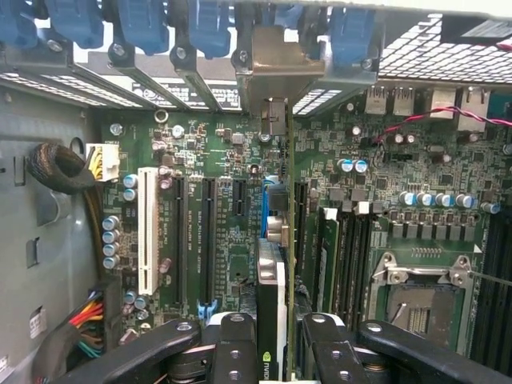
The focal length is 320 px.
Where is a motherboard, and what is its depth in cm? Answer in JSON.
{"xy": [394, 210], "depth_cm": 22.2}
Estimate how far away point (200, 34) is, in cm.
9.0
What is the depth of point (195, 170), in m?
0.217
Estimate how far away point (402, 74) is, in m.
0.172
